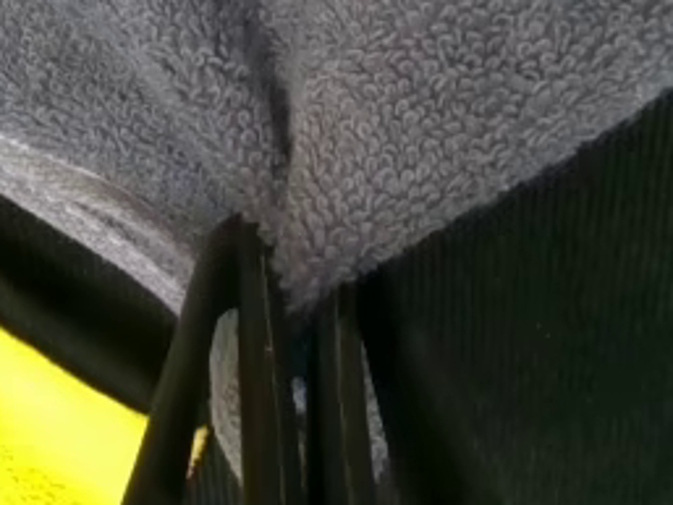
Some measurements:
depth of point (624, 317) Roughly 15.7 cm.
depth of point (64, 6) Roughly 12.9 cm.
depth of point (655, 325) Roughly 15.8 cm.
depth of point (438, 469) Roughly 9.2 cm.
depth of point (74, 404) Roughly 14.8 cm.
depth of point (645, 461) Roughly 16.7 cm.
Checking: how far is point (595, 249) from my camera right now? Roughly 15.3 cm.
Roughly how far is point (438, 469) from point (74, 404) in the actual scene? Roughly 8.1 cm.
